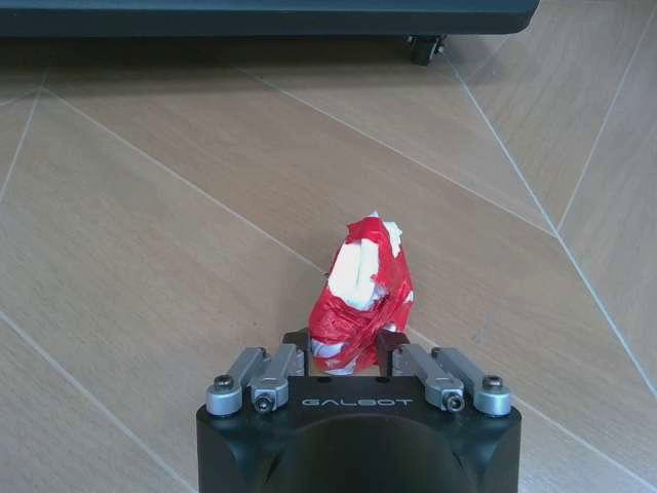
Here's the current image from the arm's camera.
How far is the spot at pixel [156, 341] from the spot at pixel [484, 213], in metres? 0.255 m
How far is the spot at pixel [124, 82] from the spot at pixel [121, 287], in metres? 0.215 m
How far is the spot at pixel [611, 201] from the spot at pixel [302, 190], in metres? 0.266 m
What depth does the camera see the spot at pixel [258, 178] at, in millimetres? 315 mm
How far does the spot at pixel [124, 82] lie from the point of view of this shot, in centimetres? 36.3 cm
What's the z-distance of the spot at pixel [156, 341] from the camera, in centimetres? 23.4 cm
